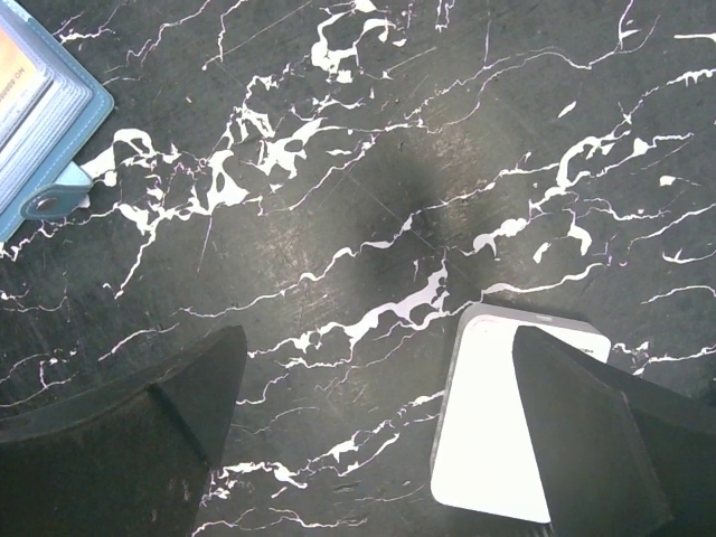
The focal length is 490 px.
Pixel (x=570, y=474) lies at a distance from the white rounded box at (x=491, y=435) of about 5.6 inches.
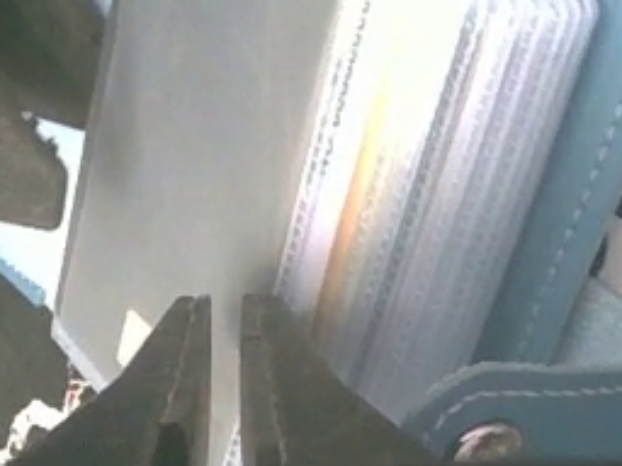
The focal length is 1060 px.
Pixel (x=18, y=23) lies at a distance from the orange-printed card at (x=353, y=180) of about 3.0 inches.
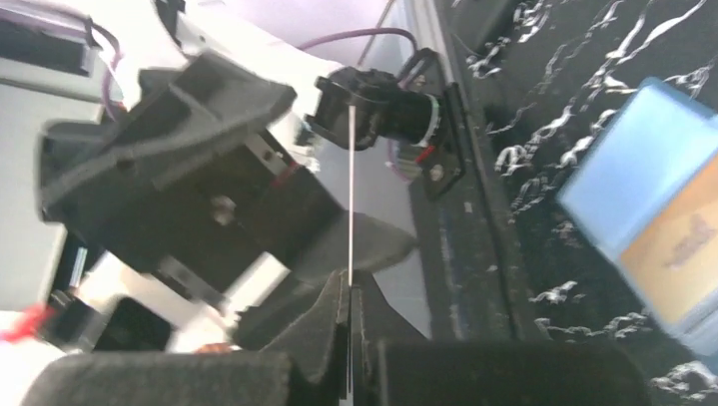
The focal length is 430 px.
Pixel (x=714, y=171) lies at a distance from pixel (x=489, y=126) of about 9.0 inches.
